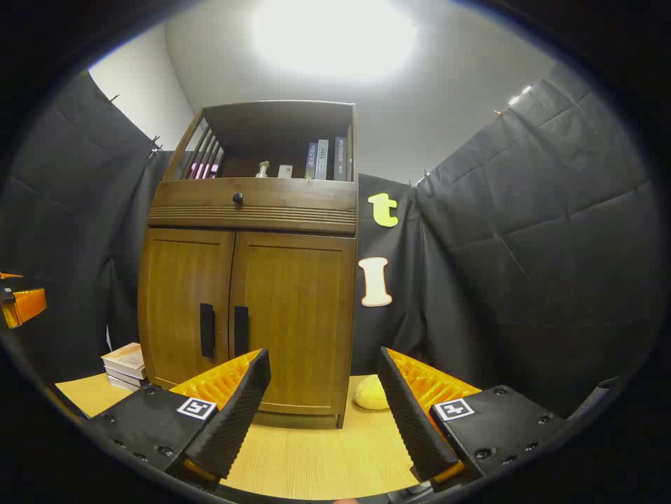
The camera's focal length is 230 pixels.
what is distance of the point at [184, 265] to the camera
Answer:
The range from the camera to the point at [184, 265] is 434 mm.
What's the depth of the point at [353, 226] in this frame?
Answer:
The z-distance from the camera to the point at [353, 226] is 496 mm.
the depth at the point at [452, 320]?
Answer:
Along the camera's viewing axis, the point at [452, 320] is 909 mm out.
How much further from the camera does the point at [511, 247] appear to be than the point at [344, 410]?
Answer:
The depth offset of the point at [511, 247] relative to the point at [344, 410] is 219 mm.
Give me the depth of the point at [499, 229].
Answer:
The point at [499, 229] is at a depth of 697 mm.
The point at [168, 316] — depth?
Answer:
The distance from the camera to the point at [168, 316] is 405 mm.
